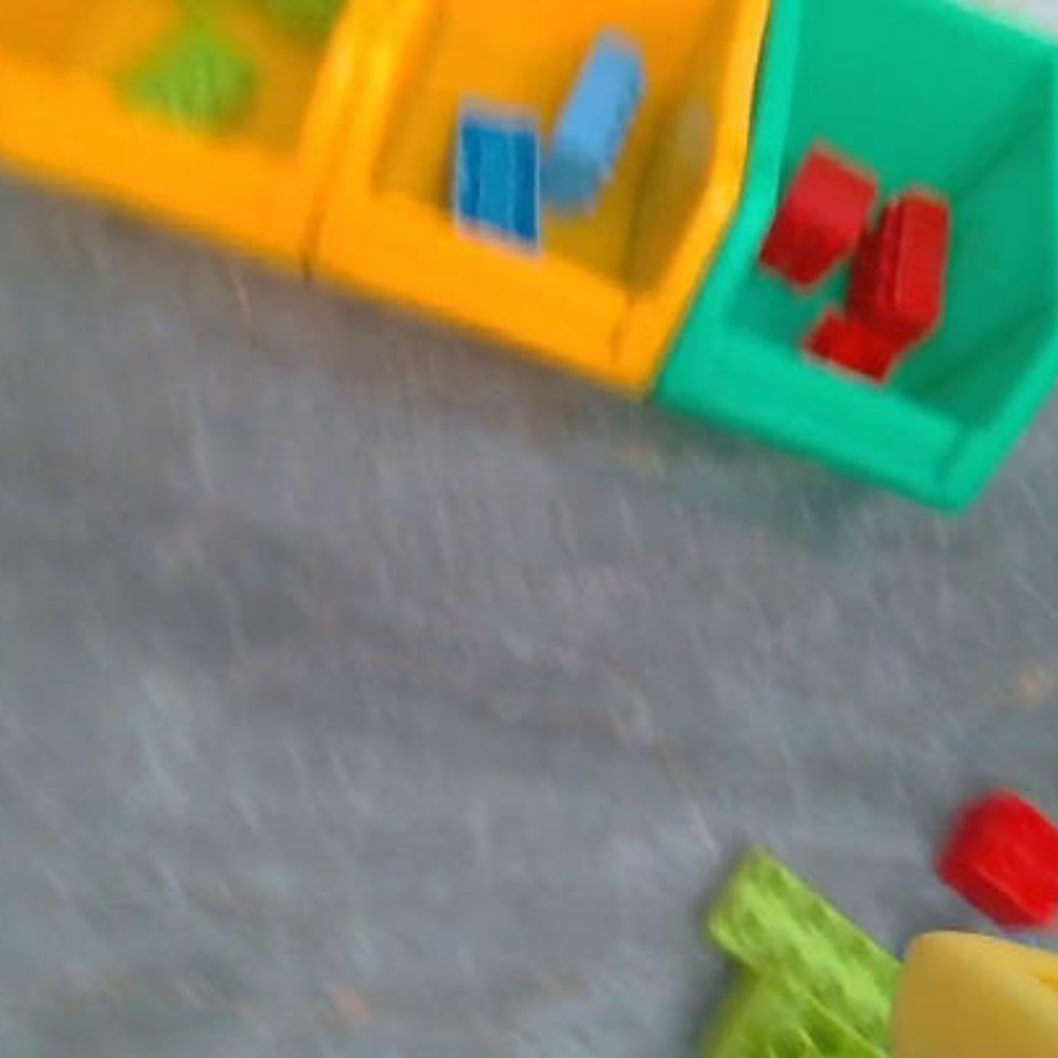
Query: When you look at this photo, can you tell me which of the two, the small blue lego at [610, 84] or the lime green studded plastic brick at [771, 924], is positioned farther away from the camera that took it?
Result: the small blue lego
Query: 0.012 m wide hole, the small blue lego at [610, 84] pass or not
Result: no
Query: what's the real distance the orange bin at [600, 302] to the small blue lego at [610, 84]
Result: about 0.109 m
